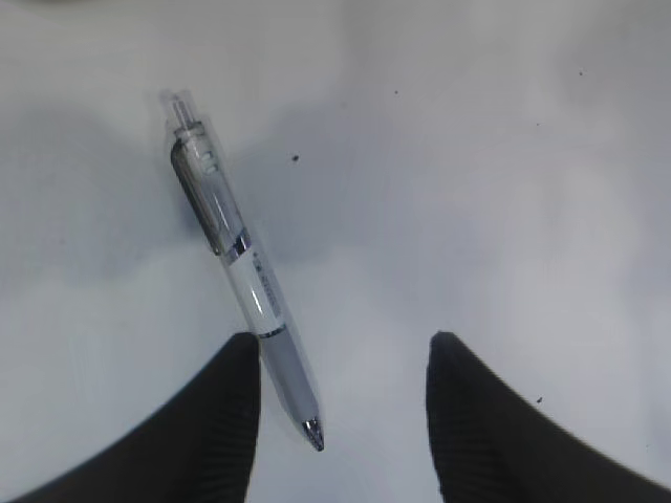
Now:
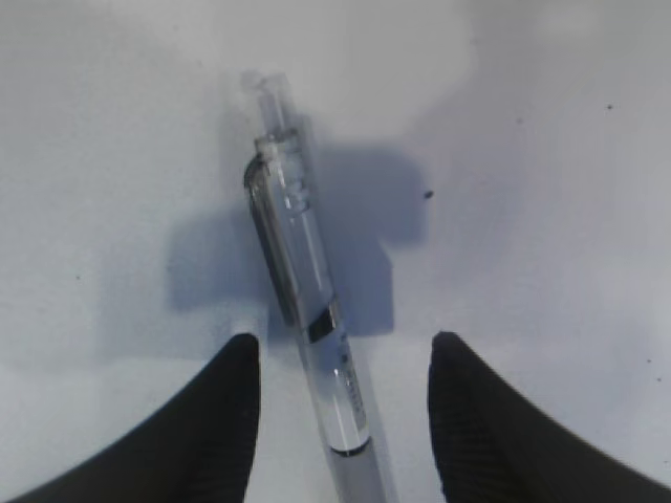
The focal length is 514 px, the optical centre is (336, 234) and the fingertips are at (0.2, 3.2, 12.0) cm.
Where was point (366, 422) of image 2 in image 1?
[281, 312]
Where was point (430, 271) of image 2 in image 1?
[303, 214]
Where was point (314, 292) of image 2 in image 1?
[229, 228]
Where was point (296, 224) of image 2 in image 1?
[210, 181]
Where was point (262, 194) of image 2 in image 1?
[185, 165]
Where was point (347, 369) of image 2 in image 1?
[261, 275]
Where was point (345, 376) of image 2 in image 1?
[260, 280]
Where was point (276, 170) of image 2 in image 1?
[191, 147]
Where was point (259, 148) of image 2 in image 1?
[178, 135]
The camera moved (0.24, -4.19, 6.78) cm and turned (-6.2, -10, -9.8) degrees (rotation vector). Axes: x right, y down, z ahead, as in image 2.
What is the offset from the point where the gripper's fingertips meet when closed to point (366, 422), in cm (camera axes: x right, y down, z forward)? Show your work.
Same point in image 1: (281, 312)
Lens distortion: small
Corrected for the turn = (281, 312) rotated by (6.2, 10, 9.8) degrees = (363, 253)
Shift in y = 253 - 422 = -169 px
Pixels from centre = 253 - 234 = 19 px
Depth = (focal length · move down - pixels from centre · move ahead) / shift = (514 · (-4.19) - 19 · 6.78) / (-169) = (-2153.66 - 128.82) / (-169) = -2282.48 / (-169) = 13.5 cm
Right of the camera = (x - centre x) · depth / focal length = (366 - 336) · 13.5 / 514 = 0.8 cm
Down from the camera = (y - centre y) · depth / focal length = (422 - 234) · 13.5 / 514 = 4.9 cm
From the fingertips = (right, down, depth) - fingertips = (0.8, 4.9, 13.5) - (0.2, 3.2, 12.0) = (0.6, 1.7, 1.5) cm
If I closed now, would that point be between the fingertips? no
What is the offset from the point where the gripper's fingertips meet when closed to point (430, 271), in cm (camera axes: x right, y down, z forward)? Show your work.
Same point in image 1: (303, 214)
Lens distortion: small
Corrected for the turn = (303, 214) rotated by (6.2, 10, 9.8) degrees = (402, 160)
Shift in y = 160 - 271 = -111 px
Pixels from centre = 160 - 234 = -74 px
Depth = (focal length · move down - pixels from centre · move ahead) / shift = (514 · (-4.19) - (-74) · 6.78) / (-111) = (-2153.66 - (-501.72)) / (-111) = -1651.94 / (-111) = 14.9 cm
Right of the camera = (x - centre x) · depth / focal length = (430 - 336) · 14.9 / 514 = 2.7 cm
Down from the camera = (y - centre y) · depth / focal length = (271 - 234) · 14.9 / 514 = 1.1 cm
From the fingertips = (right, down, depth) - fingertips = (2.7, 1.1, 14.9) - (0.2, 3.2, 12.0) = (2.5, -2.1, 2.9) cm
If I closed now, would that point be between the fingertips? no
